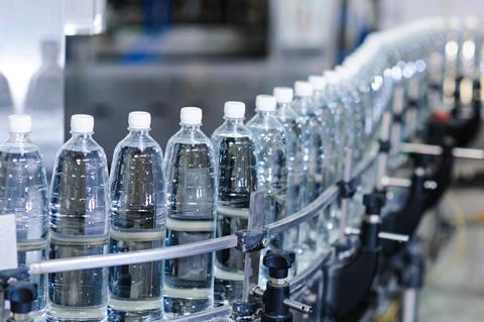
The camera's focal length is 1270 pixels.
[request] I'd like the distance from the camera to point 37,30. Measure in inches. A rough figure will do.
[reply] about 79 inches
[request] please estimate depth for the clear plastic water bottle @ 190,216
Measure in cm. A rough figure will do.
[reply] about 178 centimeters
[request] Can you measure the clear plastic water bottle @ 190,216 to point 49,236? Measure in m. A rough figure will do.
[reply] about 0.21 meters
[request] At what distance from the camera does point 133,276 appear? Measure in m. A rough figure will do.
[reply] about 1.71 meters
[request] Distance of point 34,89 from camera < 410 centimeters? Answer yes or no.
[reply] yes
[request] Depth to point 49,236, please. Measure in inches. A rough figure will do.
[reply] about 66 inches
